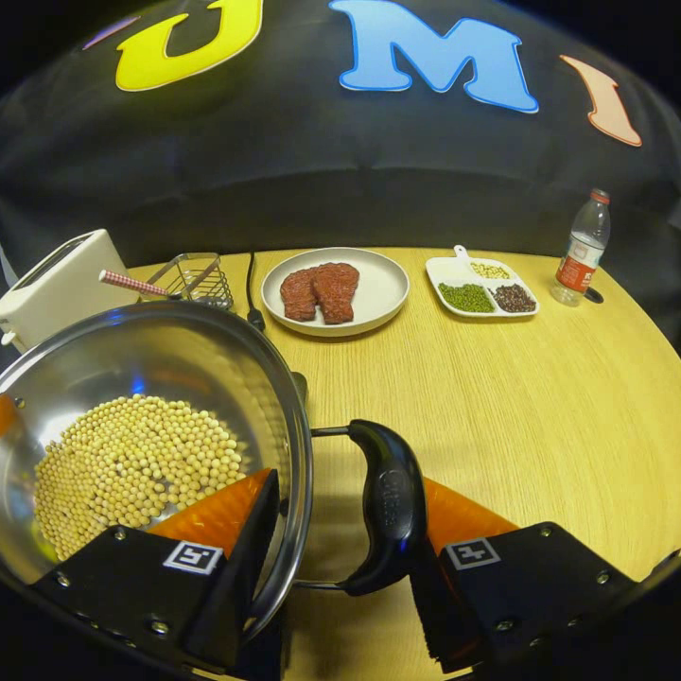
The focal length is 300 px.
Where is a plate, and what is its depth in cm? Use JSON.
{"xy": [382, 291], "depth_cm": 40.5}
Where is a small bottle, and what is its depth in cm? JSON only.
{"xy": [571, 285], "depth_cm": 33.8}
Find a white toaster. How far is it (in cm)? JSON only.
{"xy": [79, 299], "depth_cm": 28.0}
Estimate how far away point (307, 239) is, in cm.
50.6
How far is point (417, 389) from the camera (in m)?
0.29
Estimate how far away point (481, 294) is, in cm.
37.5
